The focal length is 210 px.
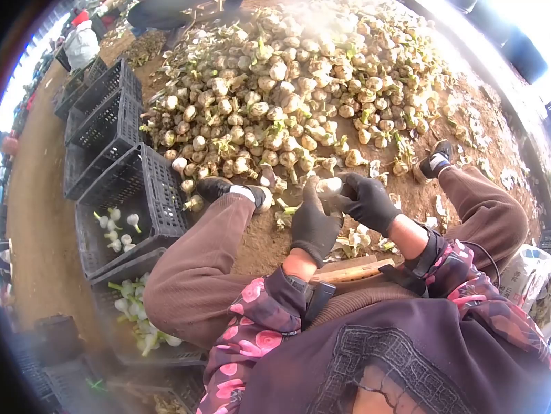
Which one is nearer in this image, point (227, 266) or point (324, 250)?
point (324, 250)

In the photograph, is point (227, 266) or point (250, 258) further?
point (250, 258)

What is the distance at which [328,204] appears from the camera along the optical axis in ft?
1.252

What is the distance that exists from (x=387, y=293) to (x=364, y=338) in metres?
0.136

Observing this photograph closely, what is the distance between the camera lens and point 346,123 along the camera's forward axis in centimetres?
67.4

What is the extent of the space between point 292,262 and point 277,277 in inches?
1.34

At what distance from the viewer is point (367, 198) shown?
320mm

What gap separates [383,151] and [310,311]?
23.29 inches

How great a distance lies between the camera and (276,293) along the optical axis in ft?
0.942

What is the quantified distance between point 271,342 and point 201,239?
0.244 meters

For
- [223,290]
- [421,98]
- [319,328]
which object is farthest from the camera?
[421,98]

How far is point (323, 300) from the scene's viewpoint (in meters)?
0.309

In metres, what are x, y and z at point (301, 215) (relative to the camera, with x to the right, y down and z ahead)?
(0.041, 0.014, 0.337)

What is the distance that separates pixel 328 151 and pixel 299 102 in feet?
0.624

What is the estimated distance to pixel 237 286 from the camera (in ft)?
1.234

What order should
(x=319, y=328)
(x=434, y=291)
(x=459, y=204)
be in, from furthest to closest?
(x=459, y=204)
(x=434, y=291)
(x=319, y=328)

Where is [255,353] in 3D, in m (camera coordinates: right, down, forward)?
(-0.036, 0.206, 0.250)

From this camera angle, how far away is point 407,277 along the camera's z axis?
11.81 inches

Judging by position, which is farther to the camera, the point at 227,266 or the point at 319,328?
the point at 227,266

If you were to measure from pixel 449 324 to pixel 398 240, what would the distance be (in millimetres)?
191

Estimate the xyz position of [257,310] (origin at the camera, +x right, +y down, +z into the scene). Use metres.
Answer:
(-0.028, 0.144, 0.274)

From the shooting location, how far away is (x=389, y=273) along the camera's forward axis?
337mm

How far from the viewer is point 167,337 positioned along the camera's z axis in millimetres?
530
